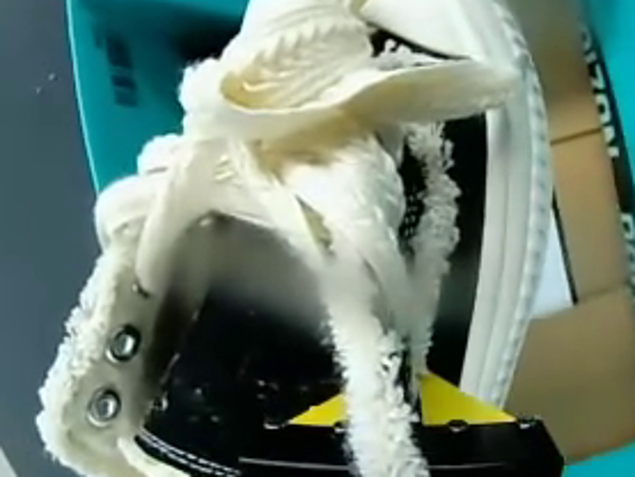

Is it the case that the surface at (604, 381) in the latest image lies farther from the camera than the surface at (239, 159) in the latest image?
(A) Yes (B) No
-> (A)
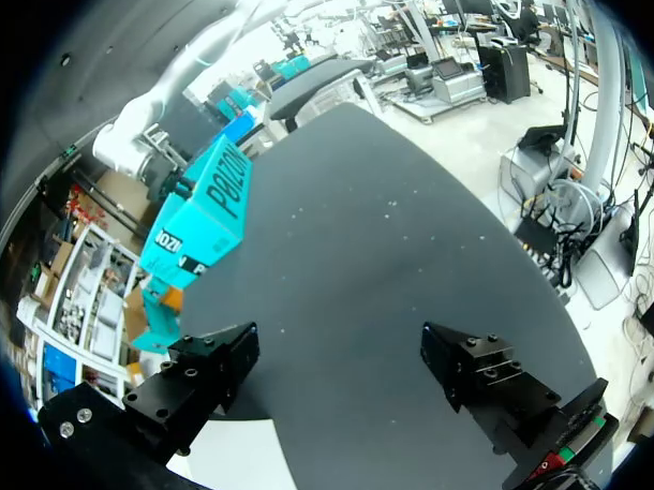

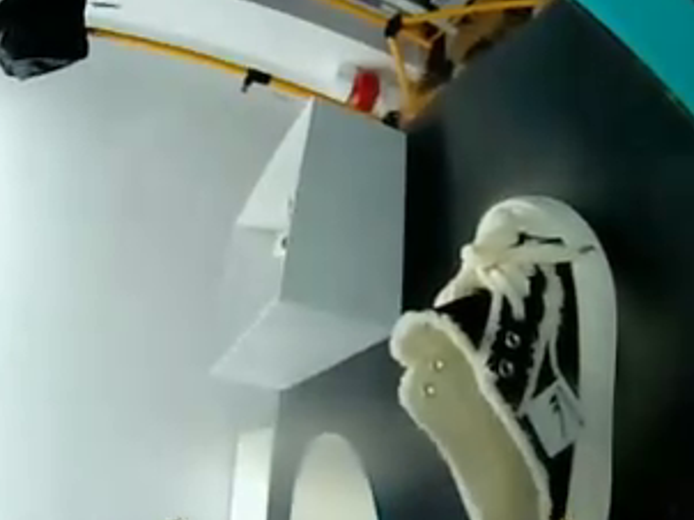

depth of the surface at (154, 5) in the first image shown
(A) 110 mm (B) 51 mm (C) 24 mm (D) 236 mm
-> (D)
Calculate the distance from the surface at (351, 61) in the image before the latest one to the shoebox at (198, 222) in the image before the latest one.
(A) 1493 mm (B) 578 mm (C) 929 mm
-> (A)
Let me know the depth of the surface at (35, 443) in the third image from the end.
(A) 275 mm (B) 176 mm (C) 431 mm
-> (C)
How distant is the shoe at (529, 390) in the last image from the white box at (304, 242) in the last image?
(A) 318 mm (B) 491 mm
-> (A)
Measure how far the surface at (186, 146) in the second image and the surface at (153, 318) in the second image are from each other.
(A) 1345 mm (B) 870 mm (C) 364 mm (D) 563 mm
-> (A)
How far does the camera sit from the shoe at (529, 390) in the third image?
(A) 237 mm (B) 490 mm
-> (A)
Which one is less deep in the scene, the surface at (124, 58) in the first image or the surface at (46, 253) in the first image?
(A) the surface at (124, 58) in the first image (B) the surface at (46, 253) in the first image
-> (A)
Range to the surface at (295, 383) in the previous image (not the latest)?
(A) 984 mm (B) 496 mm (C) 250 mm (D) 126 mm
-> (C)
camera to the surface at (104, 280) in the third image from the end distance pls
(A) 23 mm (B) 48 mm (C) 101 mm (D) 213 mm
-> (C)
